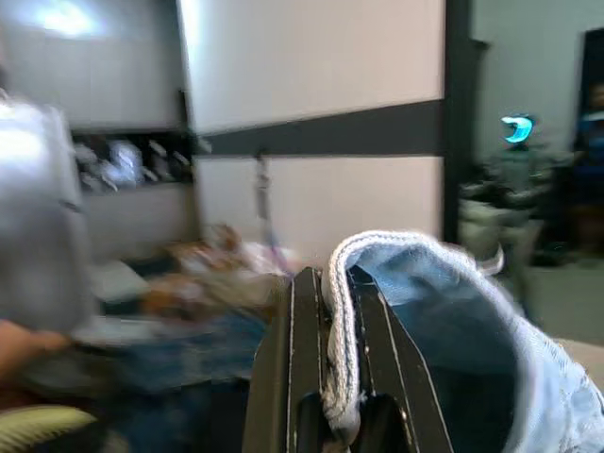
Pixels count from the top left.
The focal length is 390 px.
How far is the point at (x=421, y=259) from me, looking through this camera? 95 mm
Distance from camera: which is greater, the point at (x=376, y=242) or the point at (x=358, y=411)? The point at (x=376, y=242)
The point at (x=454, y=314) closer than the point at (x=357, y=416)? No
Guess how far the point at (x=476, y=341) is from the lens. 103 mm
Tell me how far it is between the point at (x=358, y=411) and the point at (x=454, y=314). 50 mm
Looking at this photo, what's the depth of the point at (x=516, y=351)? 96 mm
